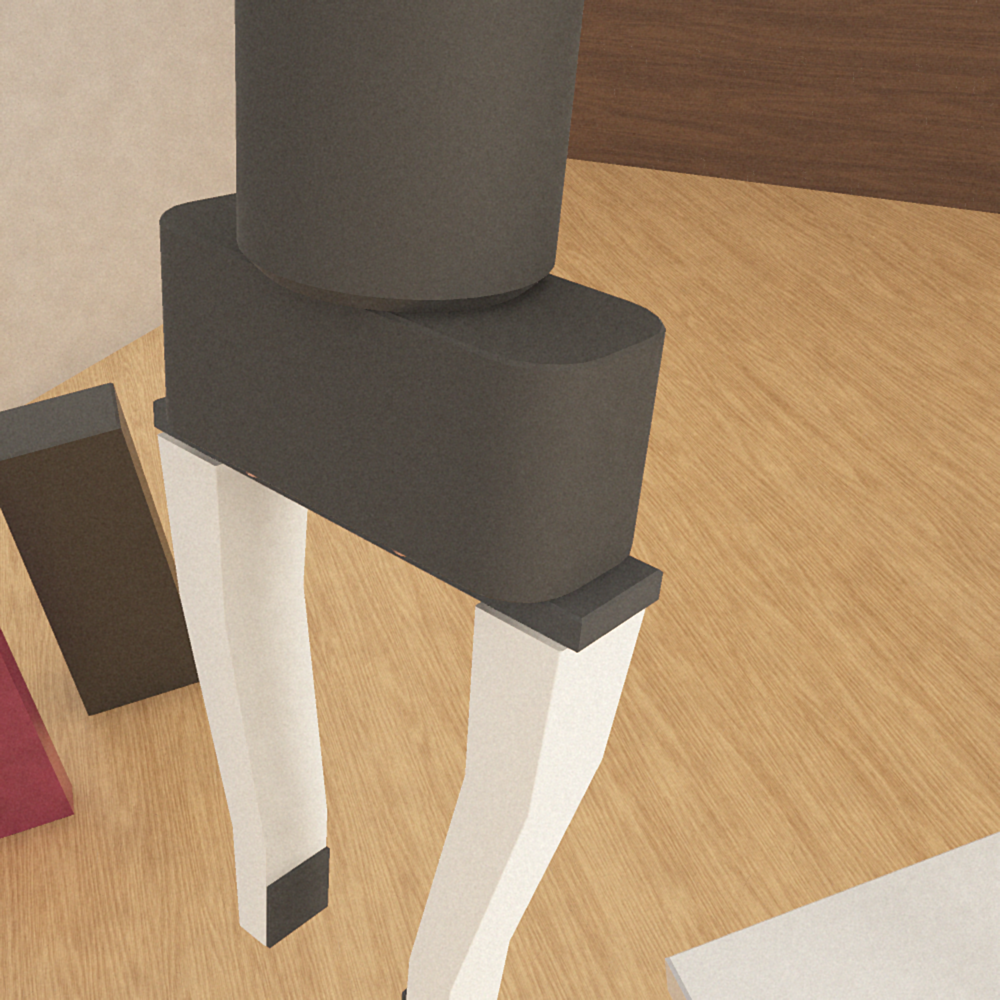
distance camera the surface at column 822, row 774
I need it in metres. 1.58
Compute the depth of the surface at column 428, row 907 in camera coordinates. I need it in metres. 0.23
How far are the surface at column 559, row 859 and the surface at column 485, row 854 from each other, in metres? 1.36
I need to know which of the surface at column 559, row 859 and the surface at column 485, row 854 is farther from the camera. surface at column 559, row 859
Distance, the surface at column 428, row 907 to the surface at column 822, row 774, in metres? 1.43
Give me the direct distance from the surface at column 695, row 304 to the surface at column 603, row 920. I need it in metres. 1.49
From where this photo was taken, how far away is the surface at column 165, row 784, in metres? 1.71
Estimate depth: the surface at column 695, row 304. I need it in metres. 2.63
